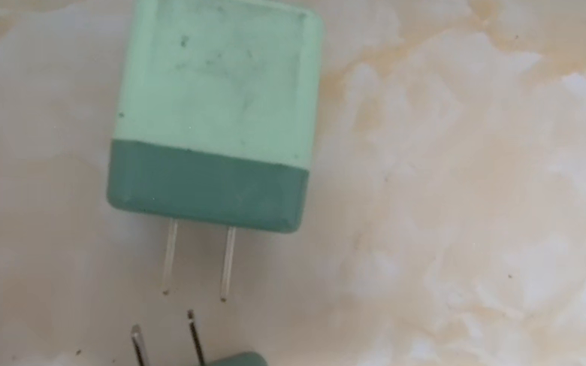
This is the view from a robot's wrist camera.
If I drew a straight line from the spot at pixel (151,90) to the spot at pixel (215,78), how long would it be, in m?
roughly 0.013 m
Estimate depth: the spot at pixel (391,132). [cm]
It's roughly 13.4 cm from the lens.
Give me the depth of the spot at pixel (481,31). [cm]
Somewhere near 14.0 cm.
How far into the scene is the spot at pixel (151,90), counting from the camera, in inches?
3.9 in.
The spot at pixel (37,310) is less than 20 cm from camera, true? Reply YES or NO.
YES
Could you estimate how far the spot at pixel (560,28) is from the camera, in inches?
The depth is 5.7 in.
